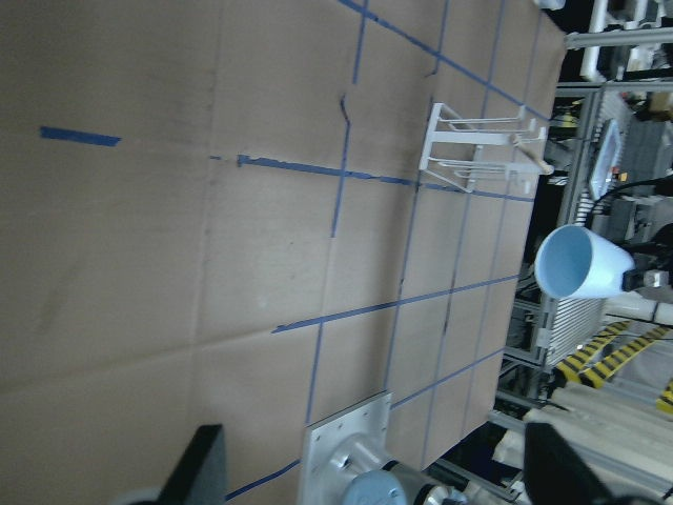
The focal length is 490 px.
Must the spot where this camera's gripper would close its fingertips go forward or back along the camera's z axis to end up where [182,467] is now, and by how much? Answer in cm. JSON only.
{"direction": "back", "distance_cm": 4.2}

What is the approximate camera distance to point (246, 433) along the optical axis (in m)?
0.718

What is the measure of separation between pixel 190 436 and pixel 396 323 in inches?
19.19

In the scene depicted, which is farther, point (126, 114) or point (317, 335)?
point (317, 335)

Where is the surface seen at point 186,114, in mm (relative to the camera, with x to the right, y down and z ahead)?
(-171, -153, 540)

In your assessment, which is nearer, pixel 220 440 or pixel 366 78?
pixel 220 440

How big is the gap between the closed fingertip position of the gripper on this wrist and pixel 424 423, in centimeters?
112.3

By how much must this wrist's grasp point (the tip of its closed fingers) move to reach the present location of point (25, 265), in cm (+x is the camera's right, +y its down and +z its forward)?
(-30.1, -4.6, 28.5)

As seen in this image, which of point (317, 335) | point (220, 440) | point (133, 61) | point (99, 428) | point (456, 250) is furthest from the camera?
point (456, 250)

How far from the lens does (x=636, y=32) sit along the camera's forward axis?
4.276 feet

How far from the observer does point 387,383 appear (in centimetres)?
102.3

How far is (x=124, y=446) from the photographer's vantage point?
563mm

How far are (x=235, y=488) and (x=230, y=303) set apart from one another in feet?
0.966

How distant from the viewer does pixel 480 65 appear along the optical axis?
1.050 meters

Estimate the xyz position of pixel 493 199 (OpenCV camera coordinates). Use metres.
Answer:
(0.397, -0.137, 1.264)

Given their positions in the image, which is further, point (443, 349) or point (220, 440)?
point (443, 349)

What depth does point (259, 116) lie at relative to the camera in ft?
2.032

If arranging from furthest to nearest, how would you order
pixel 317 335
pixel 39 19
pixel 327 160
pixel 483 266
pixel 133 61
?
1. pixel 483 266
2. pixel 317 335
3. pixel 327 160
4. pixel 133 61
5. pixel 39 19

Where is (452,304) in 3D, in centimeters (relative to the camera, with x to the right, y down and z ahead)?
(27.5, 12.9, 119.8)

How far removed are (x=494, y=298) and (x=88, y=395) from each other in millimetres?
1146

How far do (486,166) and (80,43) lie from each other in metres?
0.782

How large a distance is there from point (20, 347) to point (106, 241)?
12.6cm

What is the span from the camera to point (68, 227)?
0.468 metres

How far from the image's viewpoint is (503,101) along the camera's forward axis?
3.869 feet

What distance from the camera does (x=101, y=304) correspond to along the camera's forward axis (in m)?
0.508

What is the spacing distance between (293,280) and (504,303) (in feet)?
3.130

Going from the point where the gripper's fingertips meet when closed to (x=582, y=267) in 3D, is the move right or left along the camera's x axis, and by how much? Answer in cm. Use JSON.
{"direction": "right", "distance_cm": 26.9}
